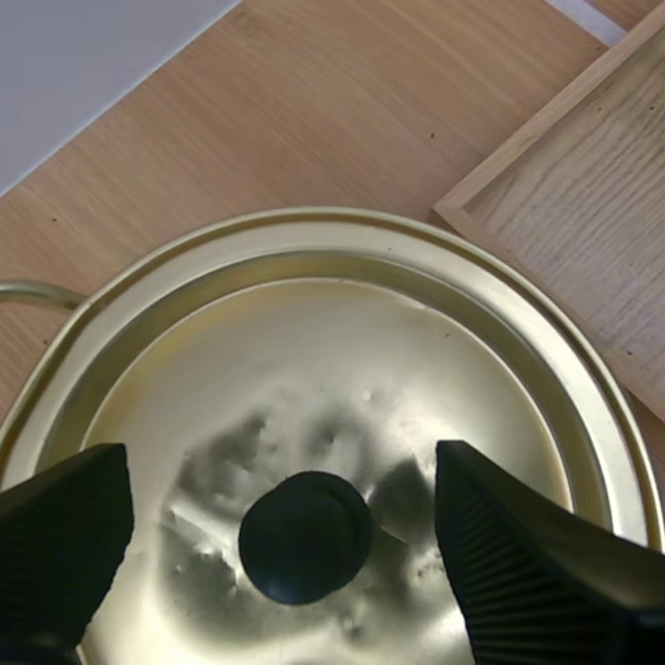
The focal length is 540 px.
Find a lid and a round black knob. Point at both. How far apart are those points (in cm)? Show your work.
Lid: at (468, 360), depth: about 14.4 cm
Round black knob: at (305, 536), depth: about 10.7 cm
Offset in the image plane: about 5.3 cm
Depth offset = 14.4 - 10.7 = 3.7 cm
Total distance = sqrt(offset in the image plane^2 + depth offset^2) = sqrt(5.3^2 + 3.7^2) = 6.5 cm
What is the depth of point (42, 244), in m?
0.235
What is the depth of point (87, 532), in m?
0.100
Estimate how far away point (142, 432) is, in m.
0.143
